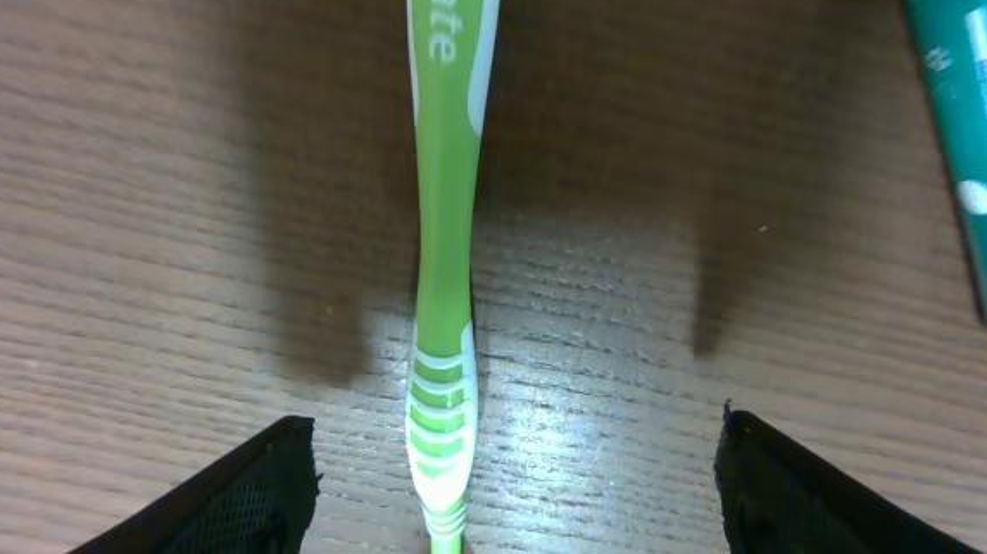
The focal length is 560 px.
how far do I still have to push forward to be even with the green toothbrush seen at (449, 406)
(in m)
0.01
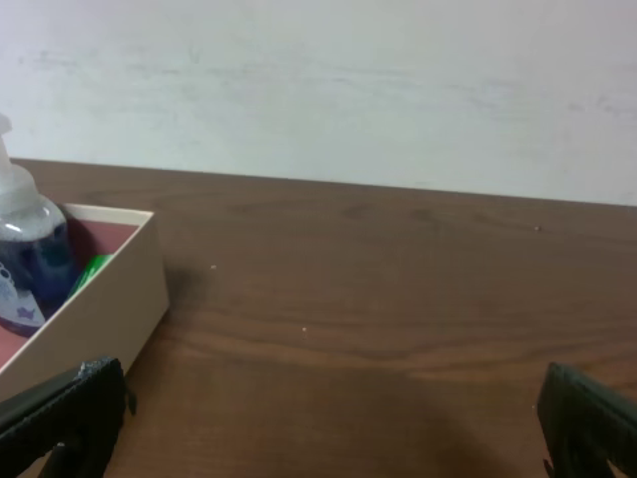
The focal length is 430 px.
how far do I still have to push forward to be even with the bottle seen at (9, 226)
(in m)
0.18
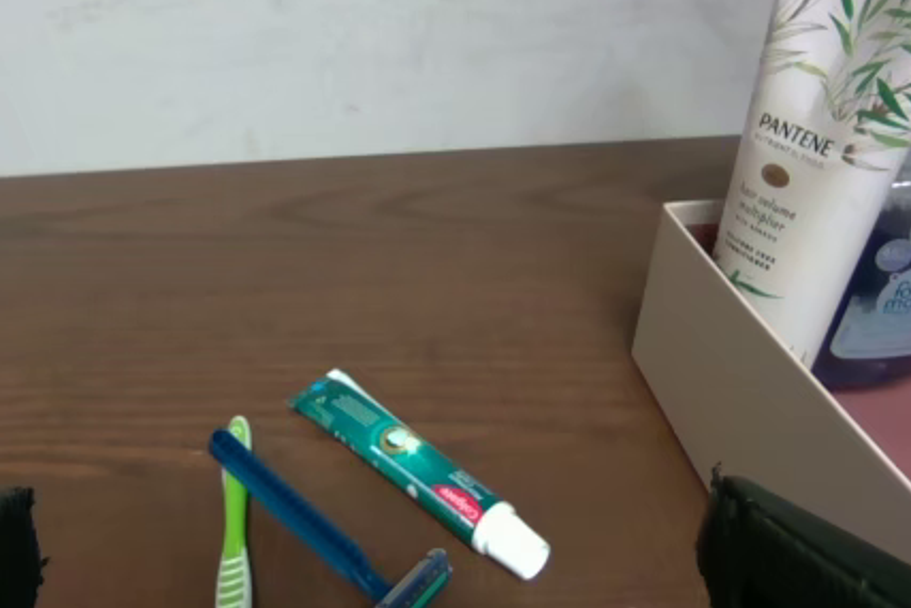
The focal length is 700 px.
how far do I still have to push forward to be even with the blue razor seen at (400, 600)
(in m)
0.10
